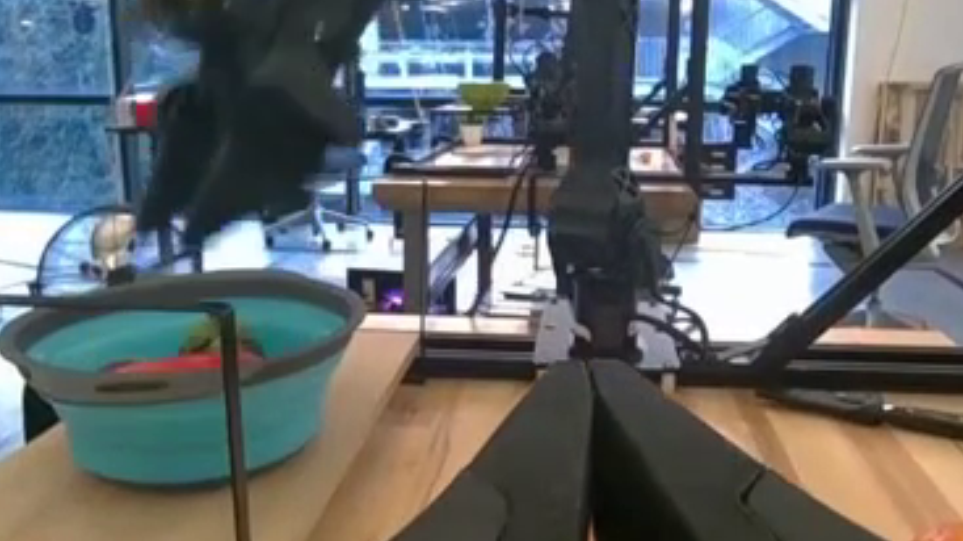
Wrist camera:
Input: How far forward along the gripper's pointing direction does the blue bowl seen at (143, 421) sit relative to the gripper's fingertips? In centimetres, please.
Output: 26.3
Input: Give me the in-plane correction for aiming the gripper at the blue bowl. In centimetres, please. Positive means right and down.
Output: [-19.6, 16.5]
